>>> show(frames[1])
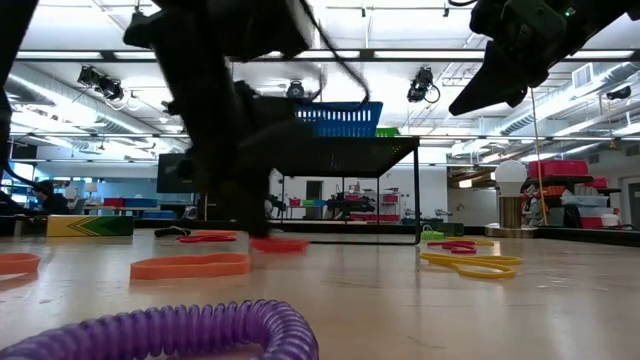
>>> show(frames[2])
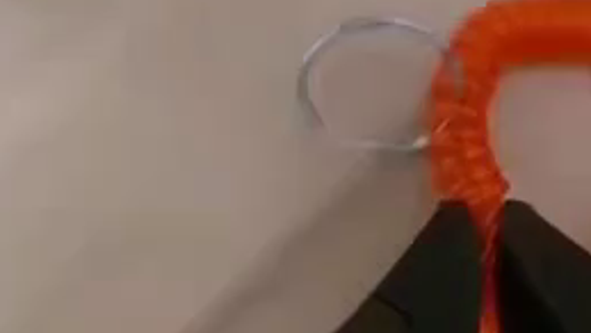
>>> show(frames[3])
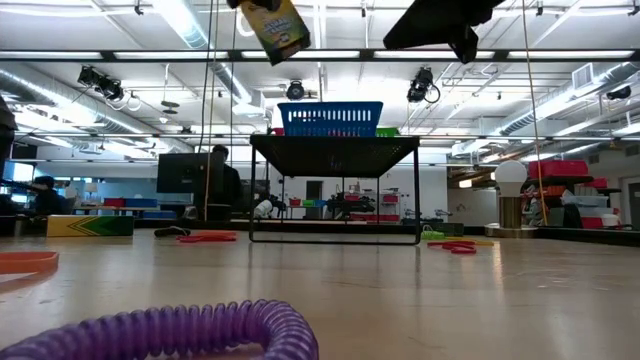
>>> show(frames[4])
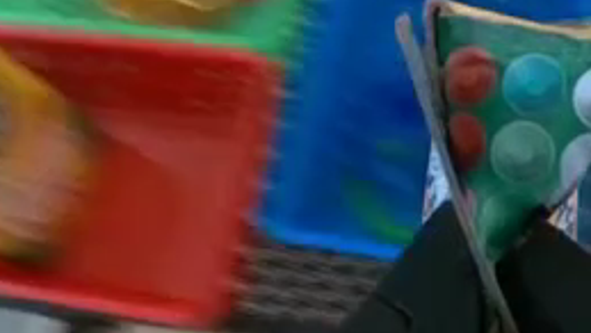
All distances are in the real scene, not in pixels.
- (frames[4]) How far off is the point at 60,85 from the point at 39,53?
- around 2.7 centimeters
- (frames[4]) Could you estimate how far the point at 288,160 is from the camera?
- around 29.5 centimeters
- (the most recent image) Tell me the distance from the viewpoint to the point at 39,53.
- around 35.9 centimeters
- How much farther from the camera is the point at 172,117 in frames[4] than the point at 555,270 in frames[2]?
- 30.2 centimeters
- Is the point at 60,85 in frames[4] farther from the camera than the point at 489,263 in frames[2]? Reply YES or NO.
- YES
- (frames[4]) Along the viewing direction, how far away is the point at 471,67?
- around 8.4 centimeters
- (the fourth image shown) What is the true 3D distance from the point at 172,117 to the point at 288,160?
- around 10.5 centimeters
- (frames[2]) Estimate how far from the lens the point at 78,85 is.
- around 12.6 centimeters
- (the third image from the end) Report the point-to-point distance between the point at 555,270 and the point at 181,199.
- around 6.5 centimeters
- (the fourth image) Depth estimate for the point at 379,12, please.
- around 35.5 centimeters
